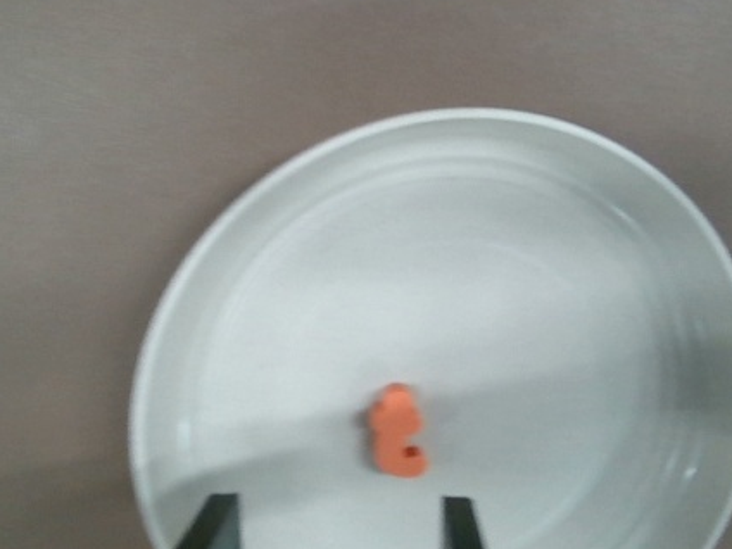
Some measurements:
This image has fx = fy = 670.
Query: If I'm looking through this camera, how far away is pixel (125, 54) (meters)? Digits only.
Result: 0.200
Query: If I'm looking through this camera, how far away is pixel (479, 277) (meters)? Digits only.
Result: 0.217
Query: If I'm looking through this camera, how far away is pixel (225, 258) (meters)? Digits only.
Result: 0.194
Query: If I'm looking through this camera, how far away is pixel (644, 537) (meters)? Digits only.
Result: 0.230
Query: If I'm looking through this camera, how far away is pixel (366, 21) (meters)? Digits only.
Result: 0.205
Query: If I'm looking through this camera, how far away is pixel (265, 201) (meters)? Digits only.
Result: 0.188
